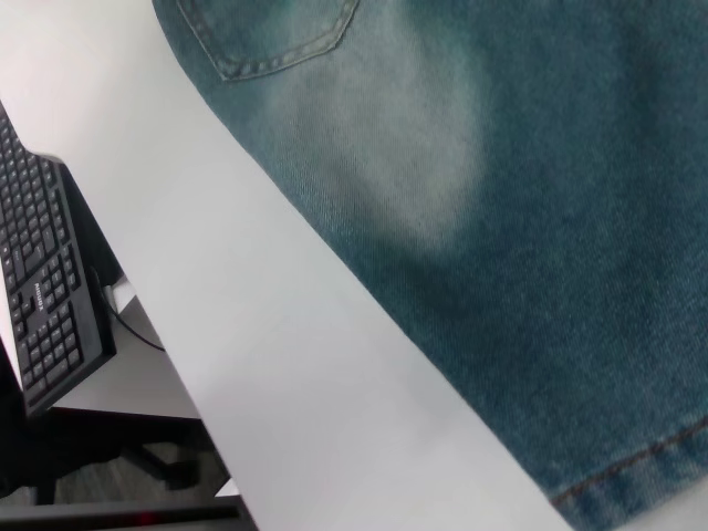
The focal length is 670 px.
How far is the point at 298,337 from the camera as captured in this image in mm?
289

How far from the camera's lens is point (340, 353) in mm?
276

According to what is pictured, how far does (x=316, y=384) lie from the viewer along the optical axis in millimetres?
278

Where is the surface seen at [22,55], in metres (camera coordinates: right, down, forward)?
(-0.253, -0.158, 0.505)

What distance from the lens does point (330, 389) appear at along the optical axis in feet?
0.898

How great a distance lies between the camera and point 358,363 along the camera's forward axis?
0.270m

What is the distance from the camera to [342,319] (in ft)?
0.916

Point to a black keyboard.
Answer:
[44,278]

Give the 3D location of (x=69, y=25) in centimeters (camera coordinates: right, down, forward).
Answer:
(-20.6, -17.0, 47.7)

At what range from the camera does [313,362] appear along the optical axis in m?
0.282

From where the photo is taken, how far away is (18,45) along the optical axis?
51.3 cm
